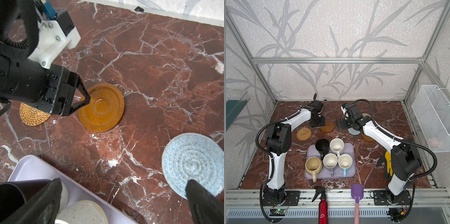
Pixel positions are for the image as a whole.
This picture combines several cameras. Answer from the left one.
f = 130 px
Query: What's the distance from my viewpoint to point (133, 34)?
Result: 336 mm
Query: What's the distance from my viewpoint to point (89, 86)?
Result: 326 mm
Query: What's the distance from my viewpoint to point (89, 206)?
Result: 208 mm
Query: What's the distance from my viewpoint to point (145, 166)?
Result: 238 mm
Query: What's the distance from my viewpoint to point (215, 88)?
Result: 242 mm
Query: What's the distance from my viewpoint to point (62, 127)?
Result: 312 mm
